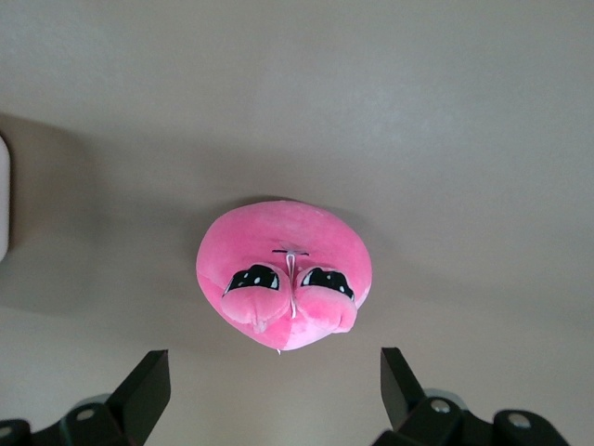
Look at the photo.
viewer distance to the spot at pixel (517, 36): 389 mm
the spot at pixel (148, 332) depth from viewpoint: 493 mm
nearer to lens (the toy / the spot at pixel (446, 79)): The toy
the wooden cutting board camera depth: Not in this picture
